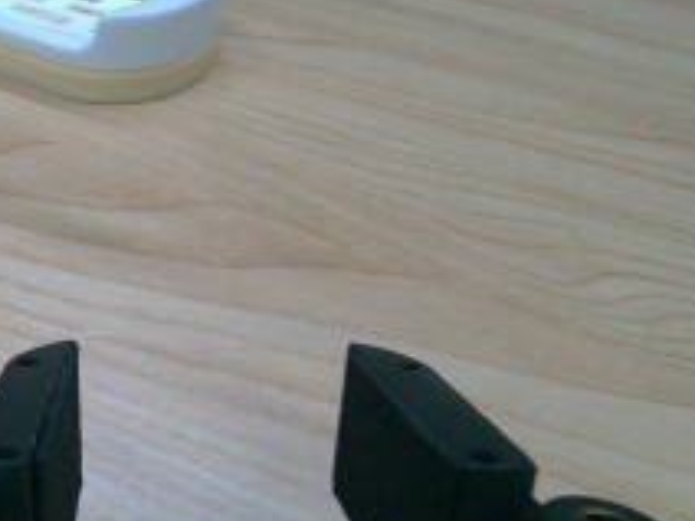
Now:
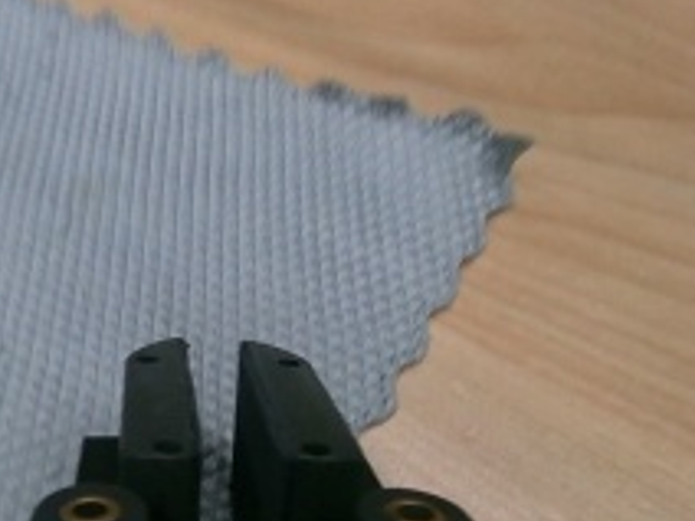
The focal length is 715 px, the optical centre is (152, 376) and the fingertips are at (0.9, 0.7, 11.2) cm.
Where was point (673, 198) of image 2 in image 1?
[310, 337]
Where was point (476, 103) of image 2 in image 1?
[154, 262]
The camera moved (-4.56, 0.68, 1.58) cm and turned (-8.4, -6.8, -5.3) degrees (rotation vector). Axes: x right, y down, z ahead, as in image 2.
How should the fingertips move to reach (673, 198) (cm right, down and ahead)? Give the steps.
Match in image 1: (310, 337)
Lens distortion: small
With the camera's turn undone = (310, 337) rotated by (8.4, 6.8, 5.3) degrees = (414, 247)
Parallax in x = 414 - 673 = -259 px
Pixels from centre = 414 - 152 = 262 px
Depth = (focal length * move right - pixels from centre * move ahead) / parallax = (715 * (-4.56) - 262 * 1.58) / (-259) = (-3260.4 - 413.96) / (-259) = -3674.36 / (-259) = 14.2 cm
Right of the camera ~ 10.5 cm
Down from the camera ~ -3.6 cm
Offset = (right, down, depth) - fingertips = (10.5, -3.6, 14.2) - (0.9, 0.7, 11.2) = (9.6, -4.3, 3.0) cm
Between the fingers? no
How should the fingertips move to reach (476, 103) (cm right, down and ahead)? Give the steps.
Match in image 1: (154, 262)
Lens distortion: small
With the camera's turn undone = (154, 262) rotated by (8.4, 6.8, 5.3) degrees = (257, 154)
Parallax in x = 257 - 476 = -219 px
Pixels from centre = 257 - 152 = 105 px
Depth = (focal length * move right - pixels from centre * move ahead) / parallax = (715 * (-4.56) - 105 * 1.58) / (-219) = (-3260.4 - 165.9) / (-219) = -3426.3 / (-219) = 15.6 cm
Right of the camera = (x - centre x) * depth / focal length = (476 - 152) * 15.6 / 715 = 7.1 cm
Down from the camera = (y - centre y) * depth / focal length = (103 - 376) * 15.6 / 715 = -6.0 cm
Offset = (right, down, depth) - fingertips = (7.1, -6.0, 15.6) - (0.9, 0.7, 11.2) = (6.2, -6.7, 4.4) cm
Between the fingers? no
